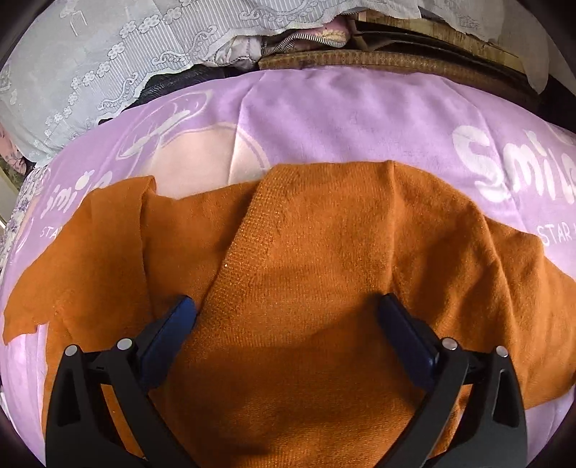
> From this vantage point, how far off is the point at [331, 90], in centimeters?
17.5 cm
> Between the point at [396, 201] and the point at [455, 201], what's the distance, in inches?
1.4 in
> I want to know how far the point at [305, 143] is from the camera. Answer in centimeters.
15.6 cm
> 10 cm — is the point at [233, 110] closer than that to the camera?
no
